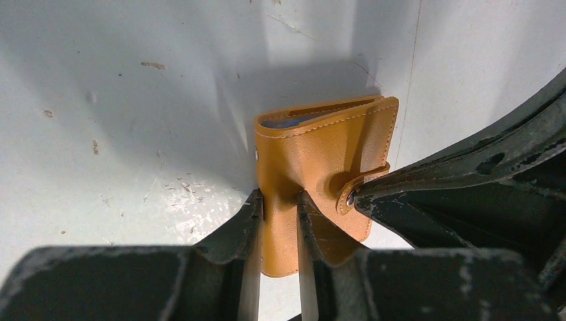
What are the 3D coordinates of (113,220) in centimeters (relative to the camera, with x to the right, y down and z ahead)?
(-7.4, 2.6, 12.4)

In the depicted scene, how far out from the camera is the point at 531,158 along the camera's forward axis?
0.242 ft

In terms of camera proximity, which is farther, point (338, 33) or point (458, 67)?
point (458, 67)

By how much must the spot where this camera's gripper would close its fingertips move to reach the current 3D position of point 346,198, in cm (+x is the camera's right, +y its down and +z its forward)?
(3.6, 0.1, 0.9)

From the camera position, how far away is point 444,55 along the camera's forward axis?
15.7 centimetres

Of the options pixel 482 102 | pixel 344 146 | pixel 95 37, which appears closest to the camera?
pixel 95 37

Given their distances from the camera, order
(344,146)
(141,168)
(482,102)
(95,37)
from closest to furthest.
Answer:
(95,37)
(141,168)
(344,146)
(482,102)

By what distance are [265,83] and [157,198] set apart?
0.227ft

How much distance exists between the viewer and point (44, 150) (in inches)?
3.82

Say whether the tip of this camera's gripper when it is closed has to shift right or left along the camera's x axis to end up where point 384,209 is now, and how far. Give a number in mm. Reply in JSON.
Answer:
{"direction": "right", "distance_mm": 50}

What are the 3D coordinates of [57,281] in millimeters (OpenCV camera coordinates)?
(-25, 13, 32)

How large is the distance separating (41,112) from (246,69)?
6.9 cm

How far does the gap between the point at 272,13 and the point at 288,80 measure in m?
0.027

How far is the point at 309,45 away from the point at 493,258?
105mm

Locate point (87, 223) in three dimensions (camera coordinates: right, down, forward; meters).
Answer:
(-0.083, 0.026, 0.119)

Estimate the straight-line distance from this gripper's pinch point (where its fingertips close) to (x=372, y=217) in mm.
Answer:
49

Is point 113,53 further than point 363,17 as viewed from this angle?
No

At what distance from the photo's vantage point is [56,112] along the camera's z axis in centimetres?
9.2

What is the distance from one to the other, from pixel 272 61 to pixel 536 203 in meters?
0.101

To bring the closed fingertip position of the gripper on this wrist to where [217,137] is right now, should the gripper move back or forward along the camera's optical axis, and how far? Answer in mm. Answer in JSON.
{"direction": "back", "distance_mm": 26}

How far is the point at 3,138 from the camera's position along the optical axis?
9.0 centimetres

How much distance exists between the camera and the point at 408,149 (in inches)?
7.52

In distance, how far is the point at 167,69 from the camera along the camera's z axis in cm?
10.0

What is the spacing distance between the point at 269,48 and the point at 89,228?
0.348 feet

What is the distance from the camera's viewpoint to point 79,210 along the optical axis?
11.4 centimetres

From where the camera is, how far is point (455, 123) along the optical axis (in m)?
0.199

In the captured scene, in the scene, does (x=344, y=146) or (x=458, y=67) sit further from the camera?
(x=458, y=67)
